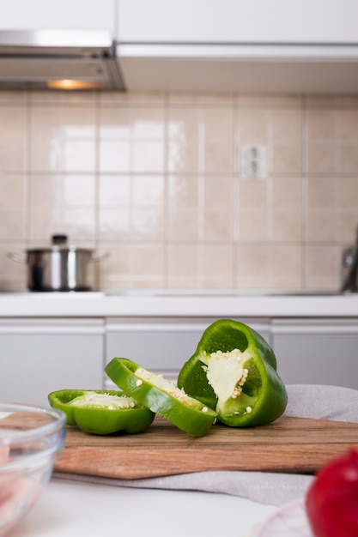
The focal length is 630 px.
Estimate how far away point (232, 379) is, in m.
0.690
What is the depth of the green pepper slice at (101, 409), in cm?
60.9
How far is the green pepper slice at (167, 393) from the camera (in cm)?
59.5
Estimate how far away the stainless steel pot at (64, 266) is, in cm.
208.6
